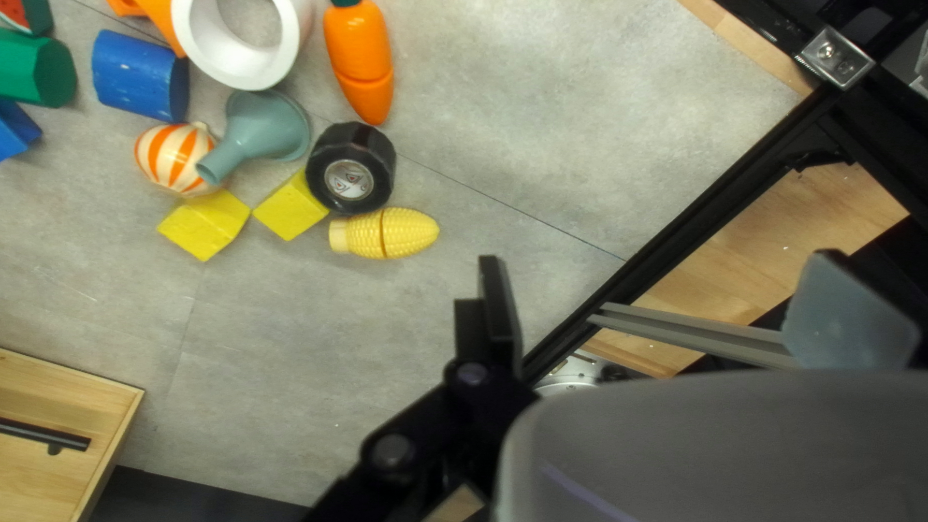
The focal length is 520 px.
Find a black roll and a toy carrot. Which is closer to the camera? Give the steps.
Black roll: pixel (352, 167), depth ≈ 32.8 cm
Toy carrot: pixel (361, 62), depth ≈ 28.0 cm
Depths: 28.0 < 32.8
Closer to the camera: toy carrot
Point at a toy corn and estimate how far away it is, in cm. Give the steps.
Location: (385, 233)
Endpoints: (328, 232), (439, 232)
Apparent size = 439 − 328 = 111 px
Physical size ≈ 7.9 cm
Distance = focal length × physical size ÷ apparent size = 520 × 7.9 ÷ 111 = 37.0 cm
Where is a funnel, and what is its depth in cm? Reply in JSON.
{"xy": [258, 129], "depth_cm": 32.0}
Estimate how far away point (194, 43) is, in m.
0.27
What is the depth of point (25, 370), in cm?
51.4
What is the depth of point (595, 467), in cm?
7.0
